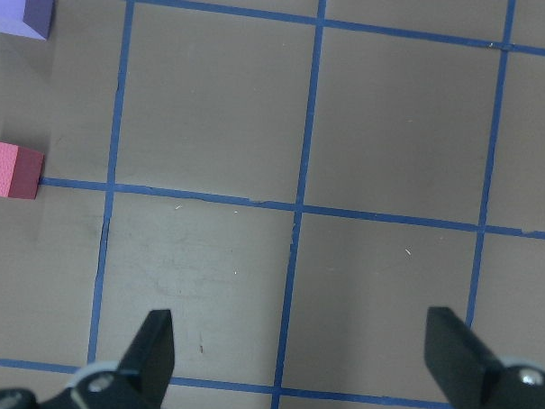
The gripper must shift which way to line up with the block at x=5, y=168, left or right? Left
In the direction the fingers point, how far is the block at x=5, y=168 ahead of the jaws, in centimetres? 31.2 centimetres
